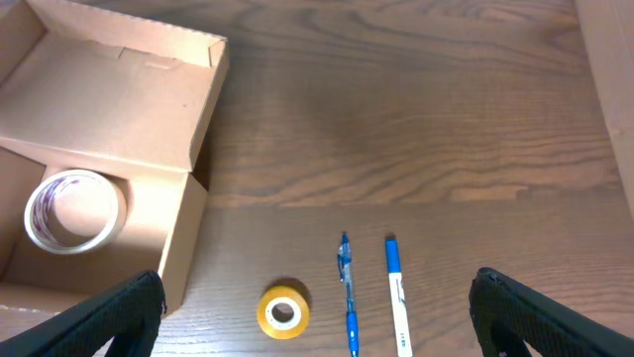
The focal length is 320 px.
<question>Checking: how far is the spot at pixel x=158, y=236 from my camera right now?</question>
<answer>Close to 36.6cm.</answer>
<question>How much distance separates the camera from the spot at pixel x=487, y=256?</question>
<answer>The spot at pixel x=487, y=256 sits about 41.4cm away.</answer>
<question>Now determine: the spot at pixel x=343, y=35 or the spot at pixel x=122, y=155, which is farther from the camera?</question>
<answer>It's the spot at pixel x=343, y=35.</answer>
<question>need distance the spot at pixel x=343, y=35 to the spot at pixel x=617, y=310</question>
<answer>That's roughly 52.3cm.</answer>
<question>Camera distance of the spot at pixel x=617, y=310?</question>
<answer>42.0cm from the camera.</answer>
<question>What depth would a depth sensor at the camera report for the spot at pixel x=469, y=268?</question>
<answer>That's 40.8cm.</answer>
